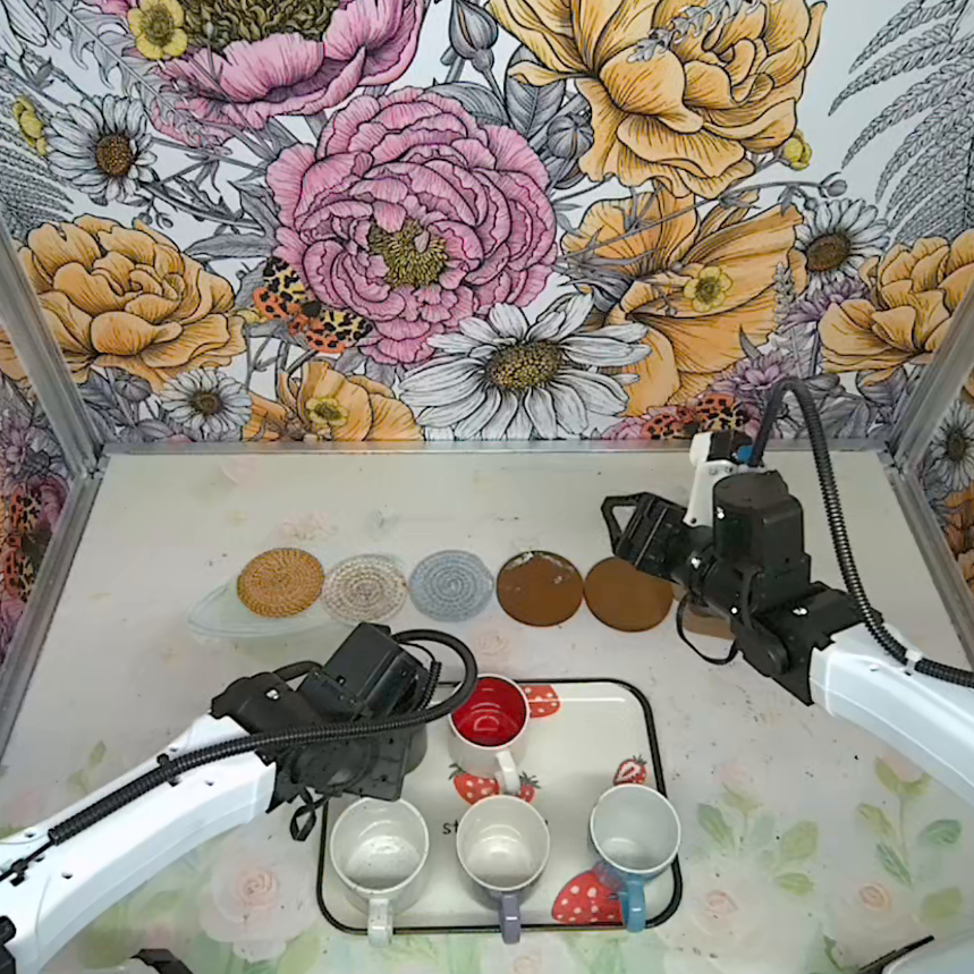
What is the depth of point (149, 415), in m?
1.255
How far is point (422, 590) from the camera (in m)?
1.080
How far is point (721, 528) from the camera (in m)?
0.681
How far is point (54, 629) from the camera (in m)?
1.050
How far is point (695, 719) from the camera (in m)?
0.971
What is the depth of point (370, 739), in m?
0.726
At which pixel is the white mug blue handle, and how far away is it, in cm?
(623, 820), 80.1 cm
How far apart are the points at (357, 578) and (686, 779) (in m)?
0.458
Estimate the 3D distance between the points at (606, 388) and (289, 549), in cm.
49.3
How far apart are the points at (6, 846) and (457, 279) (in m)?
0.823
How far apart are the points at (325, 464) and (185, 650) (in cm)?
36.3
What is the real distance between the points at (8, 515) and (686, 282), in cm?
90.3
